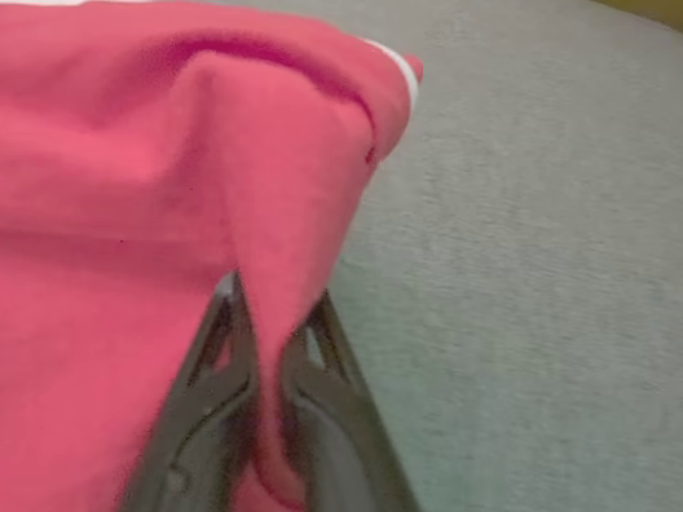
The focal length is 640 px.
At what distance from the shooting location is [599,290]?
274 mm

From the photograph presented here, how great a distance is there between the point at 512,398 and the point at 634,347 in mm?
61

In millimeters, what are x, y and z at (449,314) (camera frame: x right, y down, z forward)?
(39, 21, 246)

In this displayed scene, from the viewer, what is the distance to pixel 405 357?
0.231m

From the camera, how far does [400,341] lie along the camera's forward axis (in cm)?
23.3

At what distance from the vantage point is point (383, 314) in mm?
236

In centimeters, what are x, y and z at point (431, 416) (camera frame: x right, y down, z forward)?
(2.9, 5.2, 22.3)

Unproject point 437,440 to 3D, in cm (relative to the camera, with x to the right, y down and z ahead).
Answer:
(3.0, 5.8, 21.9)

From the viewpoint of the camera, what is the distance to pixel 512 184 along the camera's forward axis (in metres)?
0.285

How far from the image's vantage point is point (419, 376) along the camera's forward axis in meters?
0.229

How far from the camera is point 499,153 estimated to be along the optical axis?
0.282 m

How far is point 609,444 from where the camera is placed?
0.241 meters

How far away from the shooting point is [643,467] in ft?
0.790

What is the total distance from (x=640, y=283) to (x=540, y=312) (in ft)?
0.139
